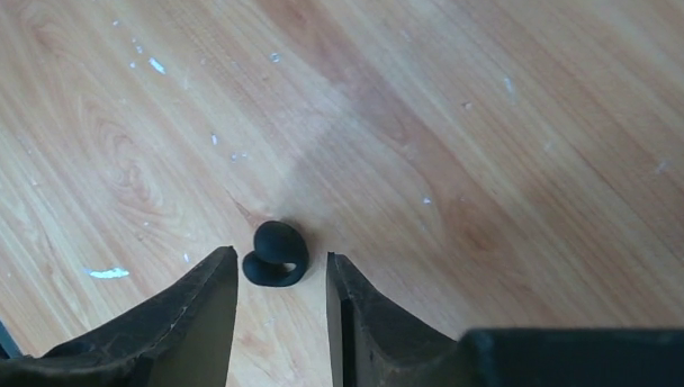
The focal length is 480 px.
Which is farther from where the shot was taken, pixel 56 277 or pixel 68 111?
pixel 56 277

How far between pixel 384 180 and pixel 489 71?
0.045 metres

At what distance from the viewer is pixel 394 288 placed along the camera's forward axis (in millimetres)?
164

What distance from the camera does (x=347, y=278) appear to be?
11.5cm

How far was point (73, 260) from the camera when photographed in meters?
0.233

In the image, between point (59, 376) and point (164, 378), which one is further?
point (164, 378)

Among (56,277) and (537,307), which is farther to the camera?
(56,277)

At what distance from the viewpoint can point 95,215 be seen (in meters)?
0.219

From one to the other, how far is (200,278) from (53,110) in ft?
0.505

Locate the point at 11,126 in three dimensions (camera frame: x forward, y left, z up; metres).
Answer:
(0.230, 0.168, 0.034)

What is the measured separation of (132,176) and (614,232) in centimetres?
17.8

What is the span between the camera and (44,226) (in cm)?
23.7

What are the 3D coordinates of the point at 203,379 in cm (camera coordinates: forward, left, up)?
(9.6, 2.8, -3.8)

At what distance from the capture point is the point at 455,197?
0.149 metres

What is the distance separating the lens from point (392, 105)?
5.92 inches

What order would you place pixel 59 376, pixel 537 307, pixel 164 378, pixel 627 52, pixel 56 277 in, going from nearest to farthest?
pixel 59 376, pixel 164 378, pixel 627 52, pixel 537 307, pixel 56 277

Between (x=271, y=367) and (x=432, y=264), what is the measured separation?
0.084 m

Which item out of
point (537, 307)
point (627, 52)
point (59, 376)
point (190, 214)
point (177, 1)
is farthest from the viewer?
point (190, 214)

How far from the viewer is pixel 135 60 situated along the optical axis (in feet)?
0.616

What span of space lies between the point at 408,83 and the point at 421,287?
65mm

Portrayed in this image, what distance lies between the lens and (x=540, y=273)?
144mm

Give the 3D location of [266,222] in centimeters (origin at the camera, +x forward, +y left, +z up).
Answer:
(17.9, 2.9, -1.1)

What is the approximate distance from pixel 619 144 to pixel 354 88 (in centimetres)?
7.4
